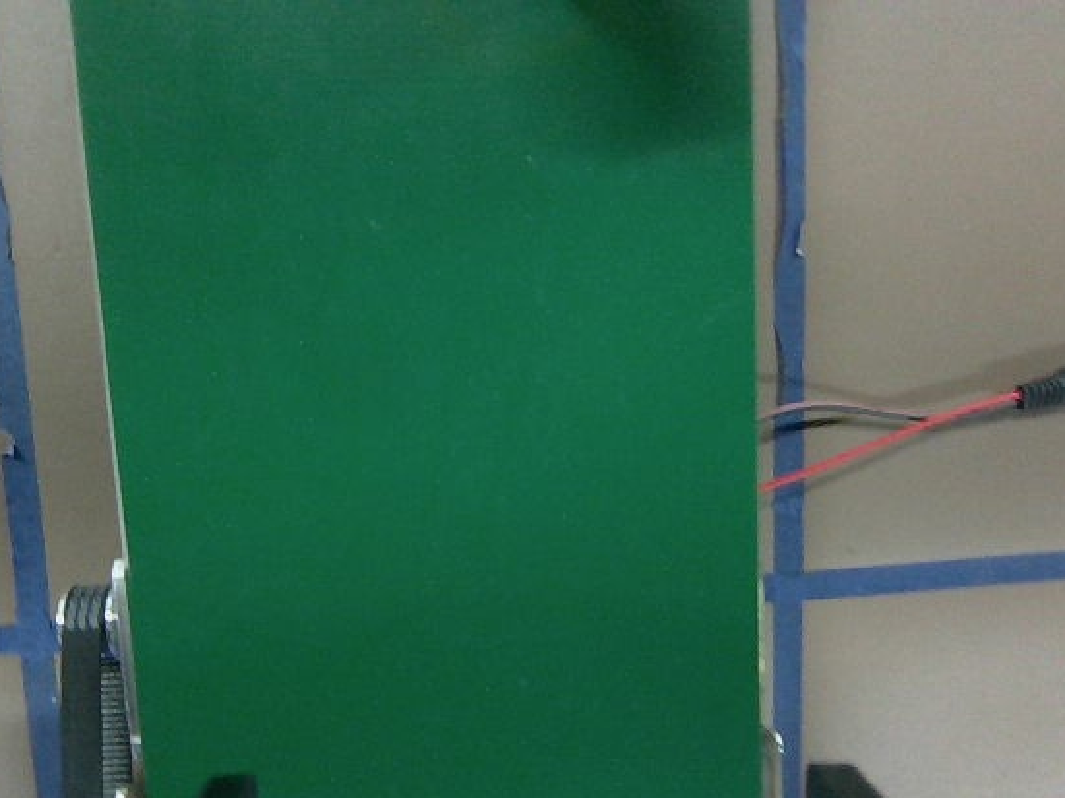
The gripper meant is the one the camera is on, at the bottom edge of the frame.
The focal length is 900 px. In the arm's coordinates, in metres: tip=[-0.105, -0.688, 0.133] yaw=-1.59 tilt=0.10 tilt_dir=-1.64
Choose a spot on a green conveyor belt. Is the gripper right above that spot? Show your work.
Green conveyor belt: at (426, 243)
Spot straight below the gripper: (487, 688)
Offset right in the picture ≈ -0.013 m
Offset up in the picture ≈ 0.105 m
Picture right, in the arm's axes = (cos(yaw), sin(yaw)) = (cos(-1.59), sin(-1.59)) = (-0.019, -1.000)
Picture up, in the arm's axes = (-sin(yaw), cos(yaw)) = (1.000, -0.019)
Move = offset right × picture right + offset up × picture up = -0.013 × (-0.019, -1.000) + 0.105 × (1.000, -0.019) = (0.105, 0.011) m
New position = tip + move = (-0.105, -0.688) + (0.105, 0.011) = (0.000, -0.677) m
Length of the move = √(0.105² + 0.011²) = 0.106 m
Lined up (within 0.02 m)? 0.106 ≥ 0.02, so no
